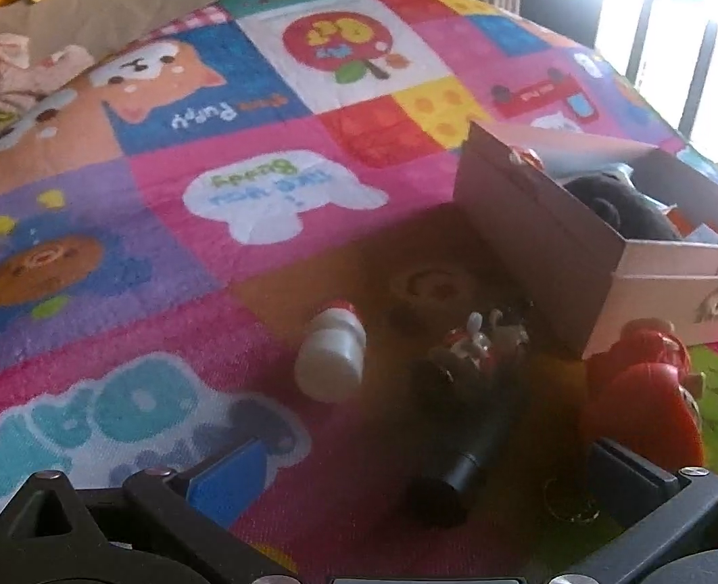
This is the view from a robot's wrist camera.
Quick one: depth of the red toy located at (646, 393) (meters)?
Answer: About 0.139 m.
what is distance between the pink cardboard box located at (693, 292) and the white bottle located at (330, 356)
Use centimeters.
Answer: About 19.6 cm.
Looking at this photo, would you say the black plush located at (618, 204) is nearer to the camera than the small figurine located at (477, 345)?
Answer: No.
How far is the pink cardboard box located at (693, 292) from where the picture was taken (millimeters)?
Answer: About 231 mm.
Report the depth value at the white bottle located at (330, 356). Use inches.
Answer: About 7.6 in.
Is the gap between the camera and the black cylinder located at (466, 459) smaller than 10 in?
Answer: Yes.
